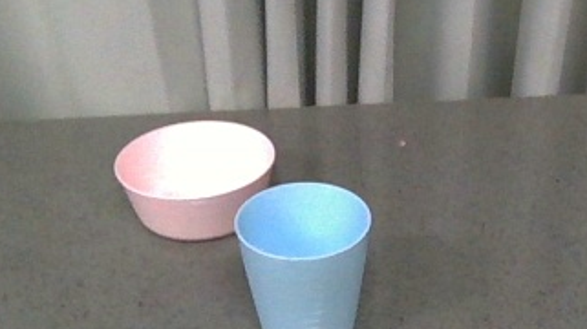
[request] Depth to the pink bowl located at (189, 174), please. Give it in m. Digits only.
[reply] 0.595
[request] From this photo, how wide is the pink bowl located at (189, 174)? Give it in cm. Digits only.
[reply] 11.1
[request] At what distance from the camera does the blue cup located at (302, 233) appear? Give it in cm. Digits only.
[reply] 45.0
